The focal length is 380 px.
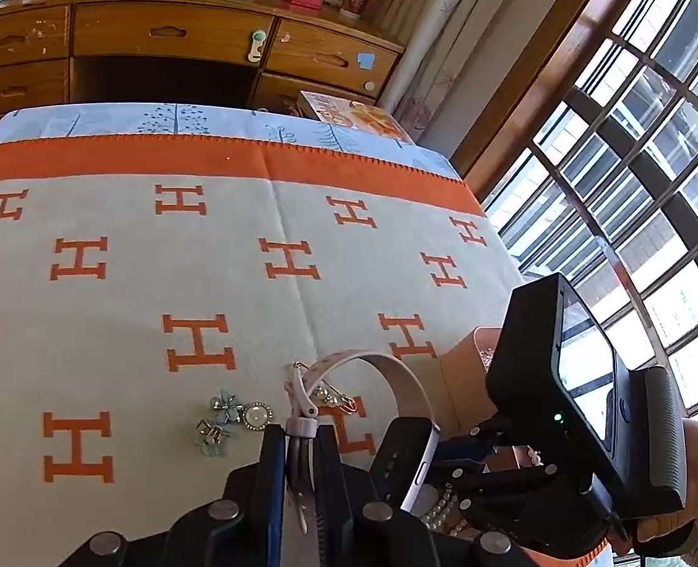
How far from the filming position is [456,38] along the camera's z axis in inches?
32.79

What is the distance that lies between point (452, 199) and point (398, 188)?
0.096 m

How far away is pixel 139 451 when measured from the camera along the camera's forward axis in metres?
0.181

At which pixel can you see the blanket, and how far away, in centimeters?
[146,294], 24.4 centimeters

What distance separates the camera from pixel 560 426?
0.117m

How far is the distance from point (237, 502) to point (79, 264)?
24.9 centimetres

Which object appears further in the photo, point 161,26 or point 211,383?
point 161,26

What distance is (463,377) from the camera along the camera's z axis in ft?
0.960

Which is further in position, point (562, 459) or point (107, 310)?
point (107, 310)

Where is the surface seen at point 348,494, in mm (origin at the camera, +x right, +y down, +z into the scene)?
(1, 47, 77)

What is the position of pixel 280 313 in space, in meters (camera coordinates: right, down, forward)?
(-0.051, 0.022, 0.282)

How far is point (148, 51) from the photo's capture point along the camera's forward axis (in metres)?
0.711

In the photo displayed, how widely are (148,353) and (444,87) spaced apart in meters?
1.020

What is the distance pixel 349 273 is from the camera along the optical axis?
33.8 centimetres

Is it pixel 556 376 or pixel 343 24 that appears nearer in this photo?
pixel 556 376

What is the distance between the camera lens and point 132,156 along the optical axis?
0.326m

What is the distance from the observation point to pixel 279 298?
11.45 inches

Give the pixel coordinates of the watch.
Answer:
(409, 461)

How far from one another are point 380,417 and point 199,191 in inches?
10.01
